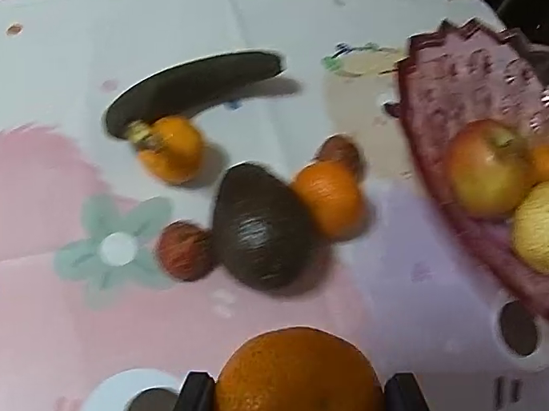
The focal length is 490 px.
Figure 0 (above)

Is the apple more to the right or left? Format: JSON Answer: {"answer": "right"}
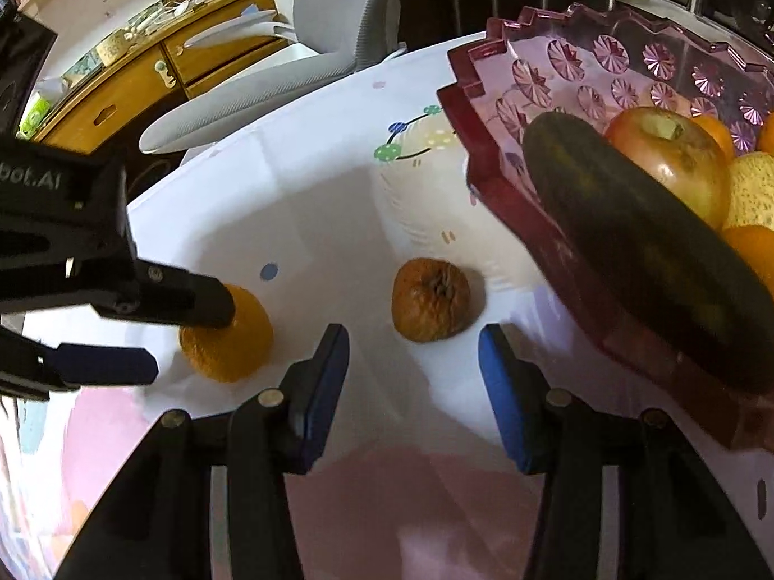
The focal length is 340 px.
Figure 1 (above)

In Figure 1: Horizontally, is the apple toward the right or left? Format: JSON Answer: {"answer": "right"}
